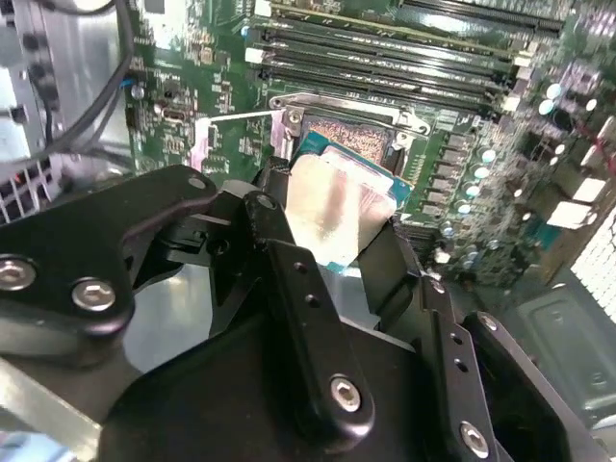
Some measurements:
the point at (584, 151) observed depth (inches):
9.2
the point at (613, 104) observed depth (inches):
8.7
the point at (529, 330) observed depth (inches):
9.7
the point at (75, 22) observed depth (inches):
9.0
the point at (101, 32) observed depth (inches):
9.1
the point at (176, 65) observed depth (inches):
9.0
